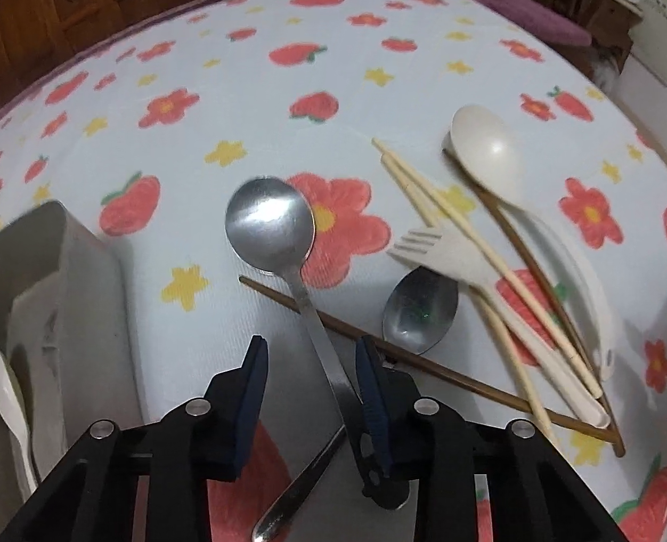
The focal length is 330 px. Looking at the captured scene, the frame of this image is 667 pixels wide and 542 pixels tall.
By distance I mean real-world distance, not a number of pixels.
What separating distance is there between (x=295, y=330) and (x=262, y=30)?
1.097 ft

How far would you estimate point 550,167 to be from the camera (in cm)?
18.2

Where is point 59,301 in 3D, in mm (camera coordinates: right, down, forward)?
(-102, 12, 91)

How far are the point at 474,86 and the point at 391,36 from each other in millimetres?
110

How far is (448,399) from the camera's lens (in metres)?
0.125

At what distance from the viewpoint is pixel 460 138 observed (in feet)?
0.528

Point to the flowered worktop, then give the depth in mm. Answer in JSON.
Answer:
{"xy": [366, 60], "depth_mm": 241}

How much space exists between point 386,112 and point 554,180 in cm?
12.5

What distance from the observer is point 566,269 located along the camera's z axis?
14.9cm

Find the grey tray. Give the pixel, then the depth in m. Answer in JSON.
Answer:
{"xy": [42, 285], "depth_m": 0.150}

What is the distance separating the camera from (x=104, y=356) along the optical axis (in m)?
0.110

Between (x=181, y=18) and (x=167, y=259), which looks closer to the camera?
(x=167, y=259)

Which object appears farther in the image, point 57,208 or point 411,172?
point 411,172

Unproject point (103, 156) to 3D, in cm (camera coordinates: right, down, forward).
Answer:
(-18.5, -9.3, 20.5)

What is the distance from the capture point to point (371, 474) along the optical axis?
0.109 m

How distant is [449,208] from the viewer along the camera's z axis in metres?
0.165

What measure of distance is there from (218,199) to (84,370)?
118mm

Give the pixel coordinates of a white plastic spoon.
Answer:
(7,393)

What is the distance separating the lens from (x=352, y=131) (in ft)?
0.644
